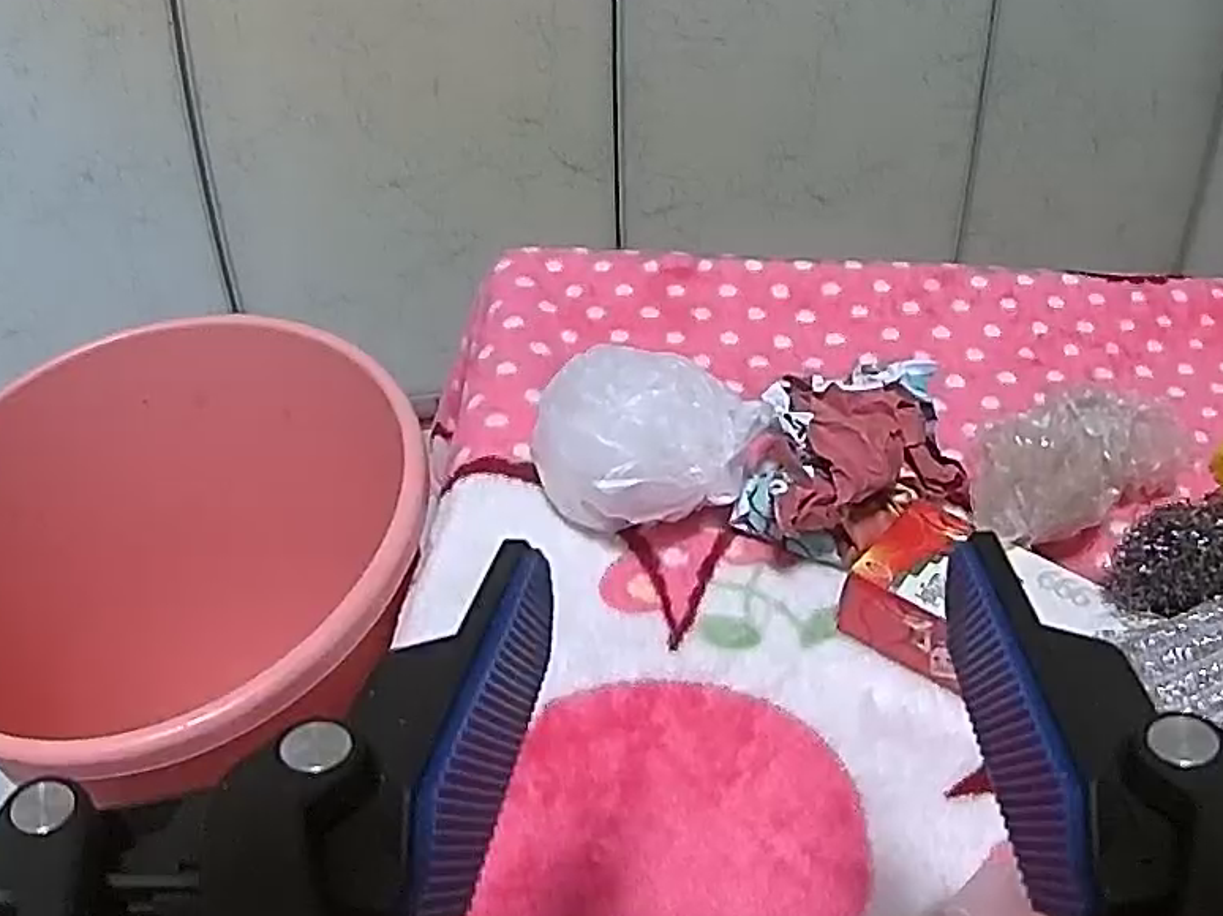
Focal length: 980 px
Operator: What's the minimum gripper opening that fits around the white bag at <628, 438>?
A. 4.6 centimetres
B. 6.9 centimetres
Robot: B.
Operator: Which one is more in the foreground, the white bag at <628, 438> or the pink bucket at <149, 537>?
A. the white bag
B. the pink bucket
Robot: A.
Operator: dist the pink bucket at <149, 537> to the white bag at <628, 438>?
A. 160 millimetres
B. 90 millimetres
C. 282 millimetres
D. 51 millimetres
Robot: C.
